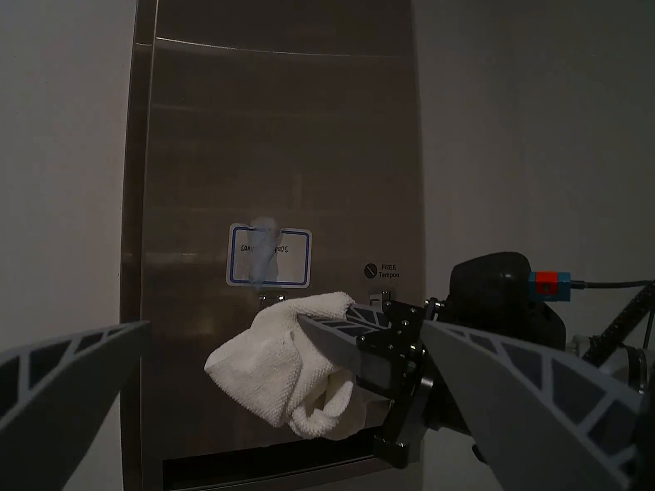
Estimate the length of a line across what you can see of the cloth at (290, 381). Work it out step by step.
Actual size ≈ 9.7 cm
Endpoints: (272, 305), (304, 438)
Size in the image = √((304 - 272)² + (438 - 305)²) = 137 px
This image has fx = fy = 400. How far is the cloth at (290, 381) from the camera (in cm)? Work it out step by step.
Depth = focal length · actual size / size in the image = 400 · 9.7 / 137 = 28.3 cm
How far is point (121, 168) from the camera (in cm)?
41.2
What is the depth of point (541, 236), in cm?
60.5
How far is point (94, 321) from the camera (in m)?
0.391
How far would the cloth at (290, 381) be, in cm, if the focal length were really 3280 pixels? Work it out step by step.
Depth = focal length · actual size / size in the image = 3280 · 9.7 / 137 = 232.2 cm
